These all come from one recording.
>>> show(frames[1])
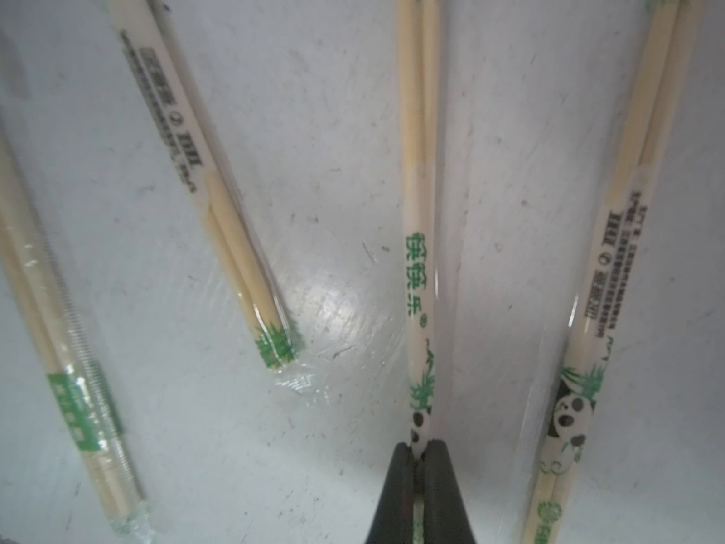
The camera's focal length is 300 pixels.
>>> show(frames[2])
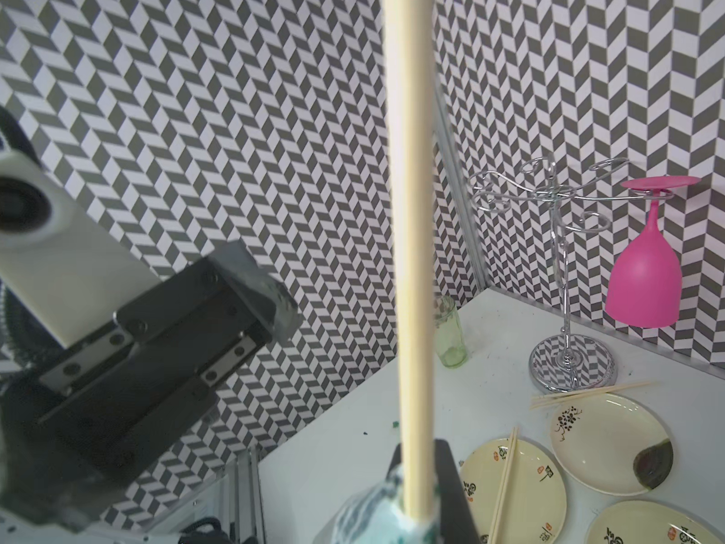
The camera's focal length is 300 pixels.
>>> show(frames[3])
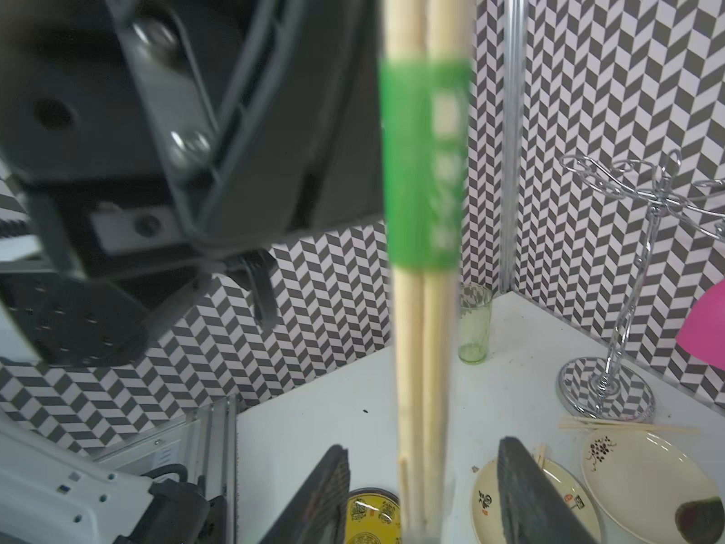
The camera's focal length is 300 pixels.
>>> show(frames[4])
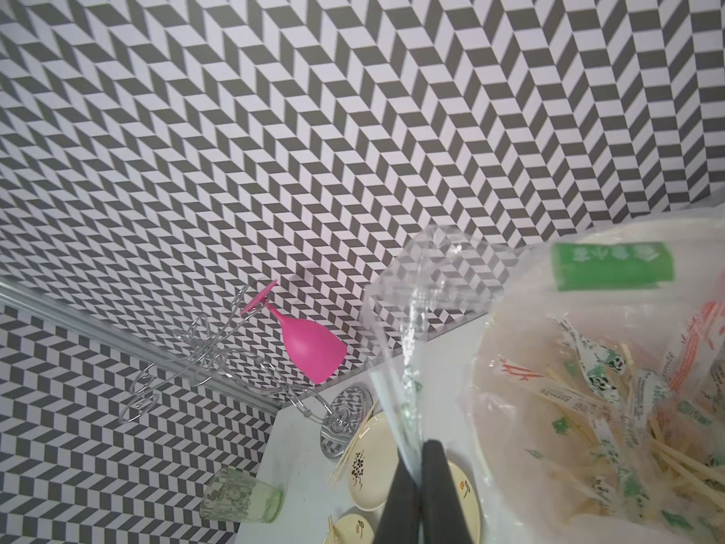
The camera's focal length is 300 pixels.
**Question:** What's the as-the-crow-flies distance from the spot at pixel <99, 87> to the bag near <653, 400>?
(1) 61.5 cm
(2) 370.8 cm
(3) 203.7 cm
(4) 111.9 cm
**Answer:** 1

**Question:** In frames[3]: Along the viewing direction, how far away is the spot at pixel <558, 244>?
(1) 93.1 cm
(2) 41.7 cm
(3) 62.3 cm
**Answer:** 3

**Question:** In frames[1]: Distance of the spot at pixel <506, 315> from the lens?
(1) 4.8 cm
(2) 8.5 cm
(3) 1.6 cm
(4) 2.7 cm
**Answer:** 2

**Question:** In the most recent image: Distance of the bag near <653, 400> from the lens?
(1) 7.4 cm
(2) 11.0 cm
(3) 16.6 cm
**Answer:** 3

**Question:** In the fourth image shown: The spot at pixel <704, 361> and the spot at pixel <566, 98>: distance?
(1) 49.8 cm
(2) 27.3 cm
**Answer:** 2

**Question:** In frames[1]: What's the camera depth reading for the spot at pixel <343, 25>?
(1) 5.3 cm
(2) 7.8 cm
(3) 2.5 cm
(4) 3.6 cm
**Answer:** 2

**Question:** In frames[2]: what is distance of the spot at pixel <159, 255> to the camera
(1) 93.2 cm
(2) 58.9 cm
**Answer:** 2

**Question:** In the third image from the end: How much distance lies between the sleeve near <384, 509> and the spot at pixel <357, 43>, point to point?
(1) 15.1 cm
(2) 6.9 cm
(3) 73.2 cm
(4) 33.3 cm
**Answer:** 3

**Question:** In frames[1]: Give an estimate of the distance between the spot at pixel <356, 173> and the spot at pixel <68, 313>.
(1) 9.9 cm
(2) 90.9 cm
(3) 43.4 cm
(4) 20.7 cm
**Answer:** 1

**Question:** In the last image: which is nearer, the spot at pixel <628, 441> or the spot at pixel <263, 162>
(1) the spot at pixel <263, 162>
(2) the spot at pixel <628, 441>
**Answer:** 2

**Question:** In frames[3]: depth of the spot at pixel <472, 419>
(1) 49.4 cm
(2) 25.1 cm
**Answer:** 1

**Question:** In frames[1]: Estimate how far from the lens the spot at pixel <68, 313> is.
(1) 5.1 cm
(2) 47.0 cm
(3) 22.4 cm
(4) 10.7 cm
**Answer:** 4

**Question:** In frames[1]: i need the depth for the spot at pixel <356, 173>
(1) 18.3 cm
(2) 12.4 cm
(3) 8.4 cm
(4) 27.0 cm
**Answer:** 3

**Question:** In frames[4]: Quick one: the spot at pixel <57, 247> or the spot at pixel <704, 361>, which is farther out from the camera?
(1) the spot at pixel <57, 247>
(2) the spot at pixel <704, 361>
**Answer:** 1

